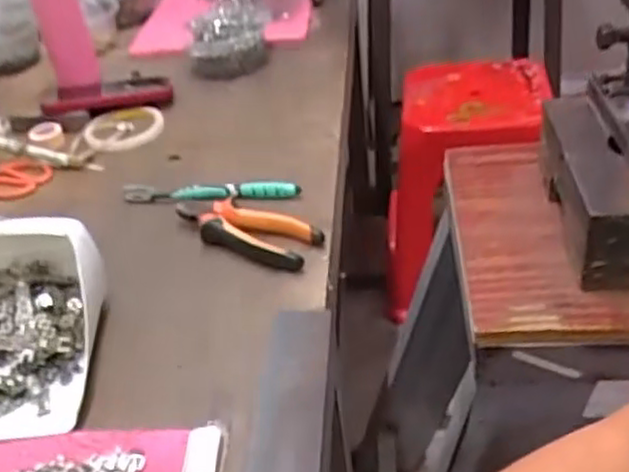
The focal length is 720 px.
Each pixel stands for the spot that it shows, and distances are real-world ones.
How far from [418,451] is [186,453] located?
799 mm

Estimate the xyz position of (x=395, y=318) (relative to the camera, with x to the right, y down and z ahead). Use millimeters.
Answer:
(174, 177, 1552)

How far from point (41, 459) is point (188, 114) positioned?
50.3 cm

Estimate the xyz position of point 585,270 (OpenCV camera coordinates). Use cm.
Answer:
(22.5, 2.9, 60.6)

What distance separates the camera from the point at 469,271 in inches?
25.84

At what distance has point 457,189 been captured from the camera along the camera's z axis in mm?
757

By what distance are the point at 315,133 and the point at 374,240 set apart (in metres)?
0.868

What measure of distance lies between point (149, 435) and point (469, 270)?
0.323m

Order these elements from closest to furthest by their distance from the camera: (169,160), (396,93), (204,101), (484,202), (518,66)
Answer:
(484,202) → (169,160) → (204,101) → (518,66) → (396,93)

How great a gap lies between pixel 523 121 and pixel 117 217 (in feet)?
2.779

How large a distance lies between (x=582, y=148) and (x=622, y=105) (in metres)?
0.057

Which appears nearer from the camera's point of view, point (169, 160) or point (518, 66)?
point (169, 160)

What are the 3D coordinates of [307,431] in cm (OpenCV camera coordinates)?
(-0.5, 13.2, 48.6)

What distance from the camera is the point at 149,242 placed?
69.0cm

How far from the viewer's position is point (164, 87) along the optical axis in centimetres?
91.6

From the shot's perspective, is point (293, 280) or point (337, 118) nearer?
point (293, 280)

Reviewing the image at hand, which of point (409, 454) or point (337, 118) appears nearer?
point (337, 118)

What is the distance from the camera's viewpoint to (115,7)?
3.936ft

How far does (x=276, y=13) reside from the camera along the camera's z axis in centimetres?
120.2

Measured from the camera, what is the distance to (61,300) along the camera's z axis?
579mm

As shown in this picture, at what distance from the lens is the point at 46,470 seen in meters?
0.464

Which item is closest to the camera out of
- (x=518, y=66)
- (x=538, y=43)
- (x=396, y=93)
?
(x=518, y=66)

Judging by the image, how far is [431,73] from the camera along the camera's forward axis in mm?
1456
